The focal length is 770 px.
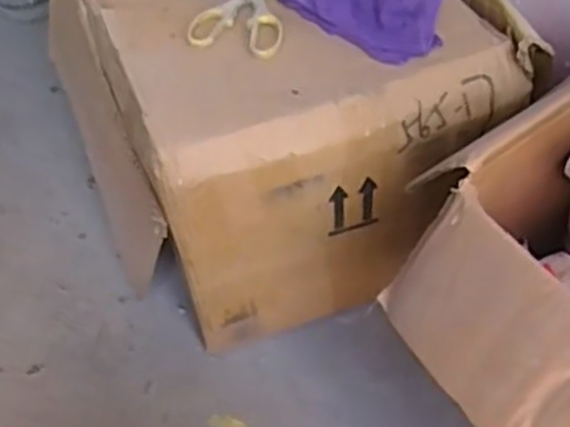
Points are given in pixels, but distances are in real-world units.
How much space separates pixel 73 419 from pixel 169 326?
0.159 metres

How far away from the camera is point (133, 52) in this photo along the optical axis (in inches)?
30.40

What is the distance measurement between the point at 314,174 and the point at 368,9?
18.5 centimetres

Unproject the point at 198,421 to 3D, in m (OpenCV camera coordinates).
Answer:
(-0.096, 0.231, 0.848)

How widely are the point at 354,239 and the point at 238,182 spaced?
18.4cm

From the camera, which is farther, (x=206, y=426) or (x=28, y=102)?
(x=28, y=102)

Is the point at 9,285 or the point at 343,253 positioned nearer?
the point at 343,253

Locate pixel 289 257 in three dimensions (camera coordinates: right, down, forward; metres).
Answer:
(0.005, 0.047, 0.823)

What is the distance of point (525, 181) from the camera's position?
2.204 ft

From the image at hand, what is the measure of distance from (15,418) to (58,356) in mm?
89

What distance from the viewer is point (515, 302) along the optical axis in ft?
1.814

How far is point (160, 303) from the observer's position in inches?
37.79

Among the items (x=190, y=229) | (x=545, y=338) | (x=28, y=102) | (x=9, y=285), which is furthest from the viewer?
(x=28, y=102)

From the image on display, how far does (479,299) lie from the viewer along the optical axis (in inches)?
22.60

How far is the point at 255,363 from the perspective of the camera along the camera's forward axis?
89.6 centimetres

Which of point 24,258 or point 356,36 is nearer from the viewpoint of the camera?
point 356,36

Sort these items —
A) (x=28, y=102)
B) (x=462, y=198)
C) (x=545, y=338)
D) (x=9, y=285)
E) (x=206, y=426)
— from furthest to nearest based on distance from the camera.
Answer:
(x=28, y=102) > (x=9, y=285) > (x=206, y=426) > (x=462, y=198) > (x=545, y=338)

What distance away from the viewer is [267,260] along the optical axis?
2.646ft

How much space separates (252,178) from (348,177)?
0.102 meters

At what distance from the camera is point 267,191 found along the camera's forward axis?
28.64 inches

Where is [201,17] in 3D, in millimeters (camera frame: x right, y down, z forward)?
(-89, -208, 814)

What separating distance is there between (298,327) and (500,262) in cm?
40.4

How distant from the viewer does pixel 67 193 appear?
1101 millimetres
